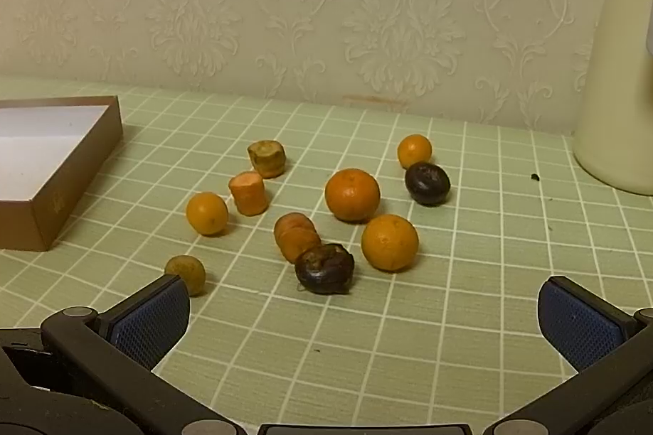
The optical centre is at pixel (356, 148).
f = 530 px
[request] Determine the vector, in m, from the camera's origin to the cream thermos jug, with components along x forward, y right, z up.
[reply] [0.423, 0.255, 0.070]
